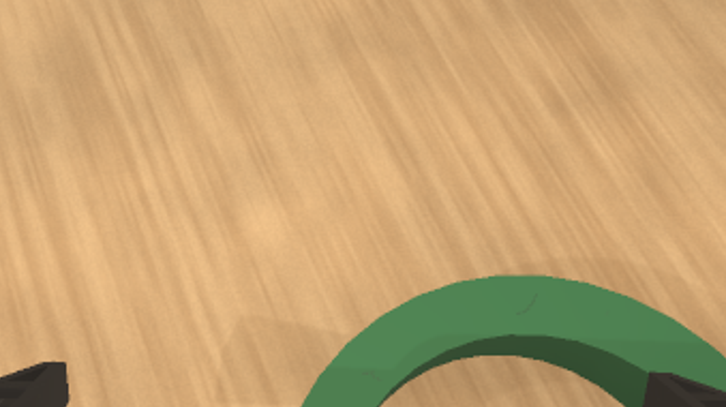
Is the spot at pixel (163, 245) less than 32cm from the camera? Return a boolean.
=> true
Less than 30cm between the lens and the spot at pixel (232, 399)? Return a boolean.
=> true
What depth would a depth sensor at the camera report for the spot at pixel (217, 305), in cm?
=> about 15.4cm
